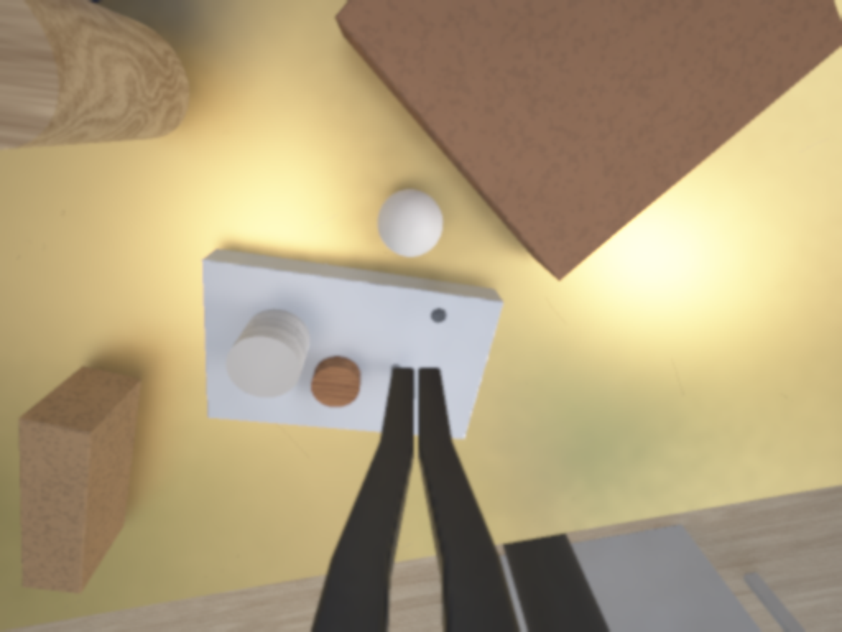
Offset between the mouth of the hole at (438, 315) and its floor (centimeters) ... 1.0
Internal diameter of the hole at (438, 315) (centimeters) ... 0.8
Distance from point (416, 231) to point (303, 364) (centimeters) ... 7.8
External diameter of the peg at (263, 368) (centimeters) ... 3.1
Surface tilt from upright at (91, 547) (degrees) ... 1
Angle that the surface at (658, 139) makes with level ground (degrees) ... 0
